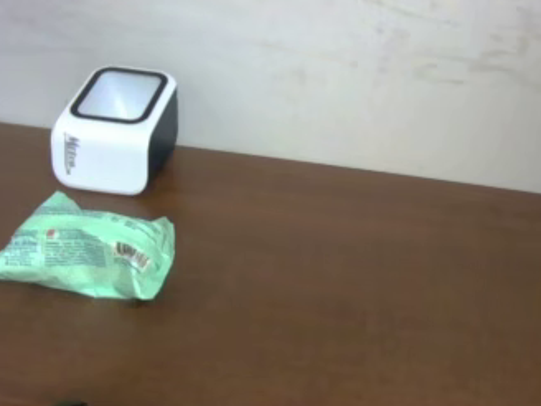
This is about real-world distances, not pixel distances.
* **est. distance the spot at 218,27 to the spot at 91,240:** 12.1 inches
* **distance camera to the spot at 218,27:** 23.3 inches
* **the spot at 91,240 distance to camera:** 14.8 inches
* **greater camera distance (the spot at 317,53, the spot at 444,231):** the spot at 317,53
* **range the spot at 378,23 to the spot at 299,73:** 3.9 inches
